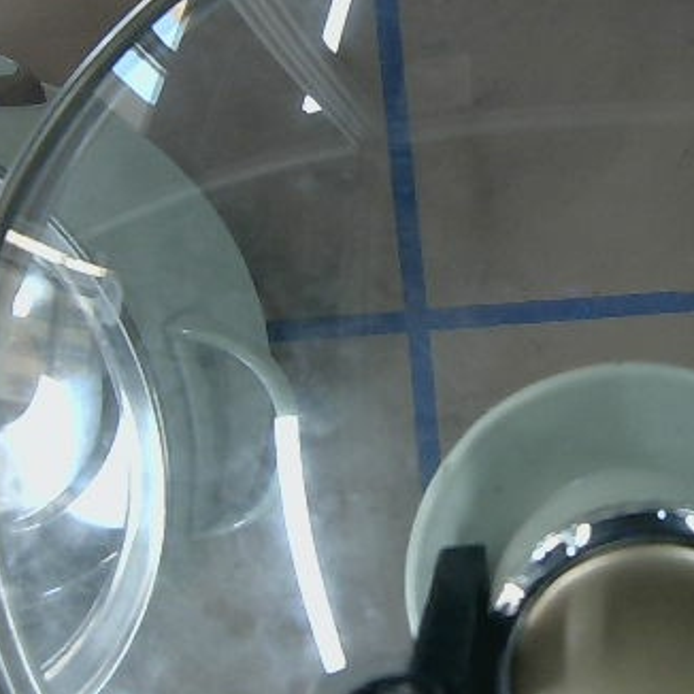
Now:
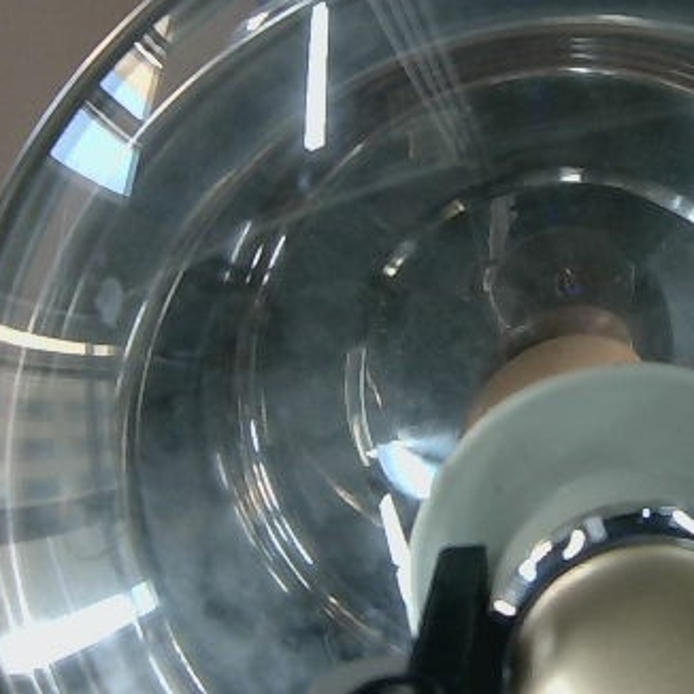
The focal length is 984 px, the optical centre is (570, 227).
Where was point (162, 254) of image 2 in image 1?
out of view
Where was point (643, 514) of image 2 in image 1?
moved
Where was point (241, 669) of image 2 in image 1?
out of view
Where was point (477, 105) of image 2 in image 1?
out of view
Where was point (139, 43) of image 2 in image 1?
out of view
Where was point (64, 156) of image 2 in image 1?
out of view
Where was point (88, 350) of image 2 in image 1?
out of view
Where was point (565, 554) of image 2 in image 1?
moved
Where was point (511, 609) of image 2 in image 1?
moved
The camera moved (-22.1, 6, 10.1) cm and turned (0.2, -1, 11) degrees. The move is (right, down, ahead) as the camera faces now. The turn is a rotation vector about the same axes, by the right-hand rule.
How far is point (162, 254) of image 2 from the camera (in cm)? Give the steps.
Match in image 1: out of view, so can't triangulate
Depth by eye ≈ 20.1 cm
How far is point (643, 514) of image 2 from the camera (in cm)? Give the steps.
Match in image 1: it moved, so can't triangulate
Depth by eye ≈ 13.6 cm
